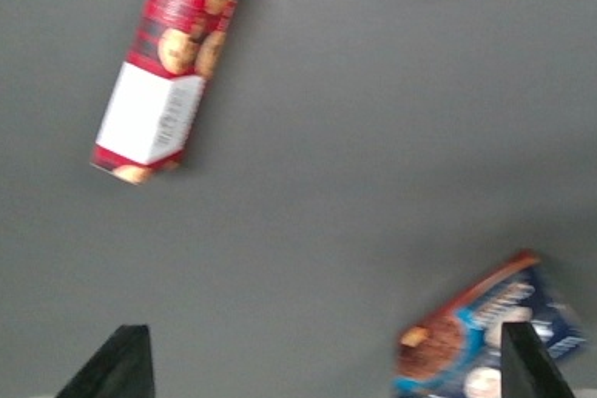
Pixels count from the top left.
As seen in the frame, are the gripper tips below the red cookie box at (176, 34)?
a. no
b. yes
b

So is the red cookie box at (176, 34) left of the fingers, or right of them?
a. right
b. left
b

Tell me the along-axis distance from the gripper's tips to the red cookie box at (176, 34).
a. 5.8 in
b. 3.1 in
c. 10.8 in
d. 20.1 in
c

